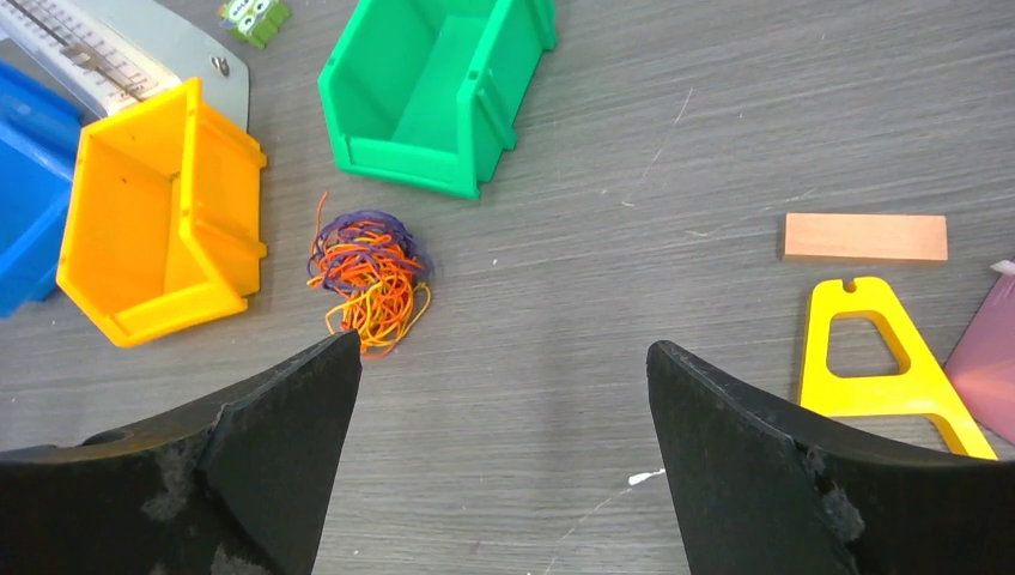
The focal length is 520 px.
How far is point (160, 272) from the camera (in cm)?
44.1
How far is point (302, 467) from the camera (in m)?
0.110
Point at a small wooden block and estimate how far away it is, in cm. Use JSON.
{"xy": [864, 238], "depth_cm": 27.8}
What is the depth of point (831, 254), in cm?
28.1
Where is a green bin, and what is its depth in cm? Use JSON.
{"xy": [427, 72], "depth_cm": 42.3}
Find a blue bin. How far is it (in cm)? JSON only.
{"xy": [40, 119], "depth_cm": 45.2}
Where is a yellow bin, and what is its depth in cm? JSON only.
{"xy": [163, 252], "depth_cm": 45.0}
